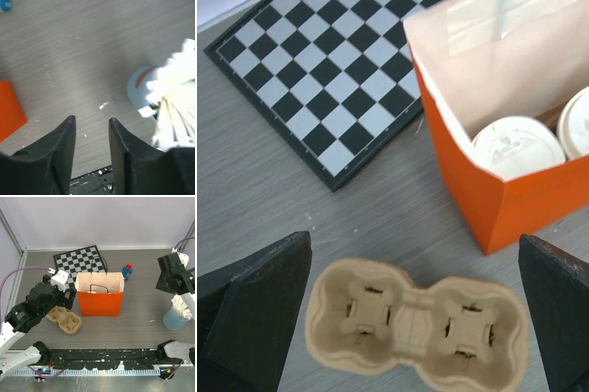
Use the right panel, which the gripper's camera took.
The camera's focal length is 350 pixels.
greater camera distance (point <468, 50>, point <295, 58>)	point <295, 58>
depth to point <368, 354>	344 mm
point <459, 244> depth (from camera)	416 mm
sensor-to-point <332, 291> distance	367 mm
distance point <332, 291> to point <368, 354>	72 mm
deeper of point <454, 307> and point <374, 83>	point <374, 83>
